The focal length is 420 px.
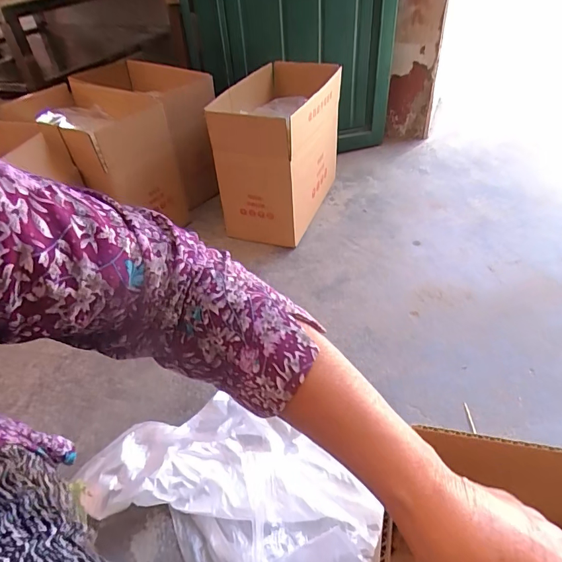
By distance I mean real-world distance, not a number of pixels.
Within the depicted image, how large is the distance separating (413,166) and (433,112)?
0.34 m

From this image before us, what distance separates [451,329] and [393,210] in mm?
481

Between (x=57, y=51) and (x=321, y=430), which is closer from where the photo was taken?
(x=321, y=430)

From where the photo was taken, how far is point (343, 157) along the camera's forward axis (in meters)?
1.49

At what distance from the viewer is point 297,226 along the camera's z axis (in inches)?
41.14

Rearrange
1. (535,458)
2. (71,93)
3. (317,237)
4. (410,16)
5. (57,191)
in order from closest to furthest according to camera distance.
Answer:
(57,191) → (535,458) → (317,237) → (71,93) → (410,16)

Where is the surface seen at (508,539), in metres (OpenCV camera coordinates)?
(0.122, 0.139, 0.224)

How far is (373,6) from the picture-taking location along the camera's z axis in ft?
4.33

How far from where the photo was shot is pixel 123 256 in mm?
241

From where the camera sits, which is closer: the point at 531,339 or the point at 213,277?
the point at 213,277

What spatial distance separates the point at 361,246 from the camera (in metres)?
1.07

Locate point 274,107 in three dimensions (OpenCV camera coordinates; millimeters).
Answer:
(-20, -501, 1201)

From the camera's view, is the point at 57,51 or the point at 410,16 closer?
the point at 410,16

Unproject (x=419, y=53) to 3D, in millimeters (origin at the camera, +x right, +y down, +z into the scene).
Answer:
(469, -772, 1410)

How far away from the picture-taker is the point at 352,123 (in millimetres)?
1556

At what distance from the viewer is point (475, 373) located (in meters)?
0.74

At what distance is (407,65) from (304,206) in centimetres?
76.8

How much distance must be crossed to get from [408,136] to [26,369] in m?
1.50

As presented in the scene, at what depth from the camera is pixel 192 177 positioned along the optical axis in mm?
1345

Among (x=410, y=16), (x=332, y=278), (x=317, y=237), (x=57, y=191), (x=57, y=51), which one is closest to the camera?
(x=57, y=191)

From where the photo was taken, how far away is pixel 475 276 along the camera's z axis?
37.67 inches

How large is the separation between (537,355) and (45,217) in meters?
0.83

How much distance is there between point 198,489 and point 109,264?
486 millimetres
